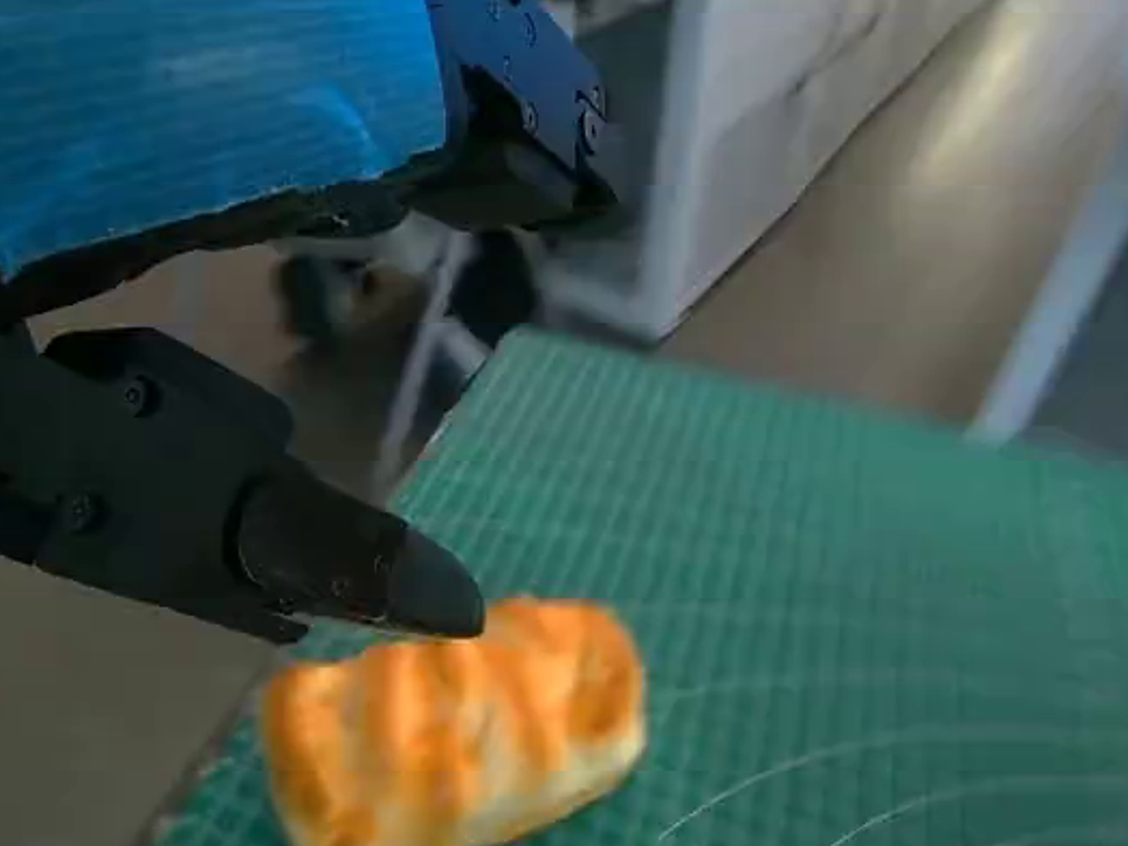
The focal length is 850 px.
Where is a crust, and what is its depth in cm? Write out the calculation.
Location: (450, 737)
Edge pixels: (273, 795), (644, 684)
Apparent size = √((644 - 273)² + (795 - 684)²) = 387 px
True size ≈ 9.9 cm
Depth = focal length × true size / apparent size = 850 × 9.9 / 387 = 21.7 cm
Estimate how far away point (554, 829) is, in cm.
24.6
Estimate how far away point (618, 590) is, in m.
0.314
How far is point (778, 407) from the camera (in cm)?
39.6
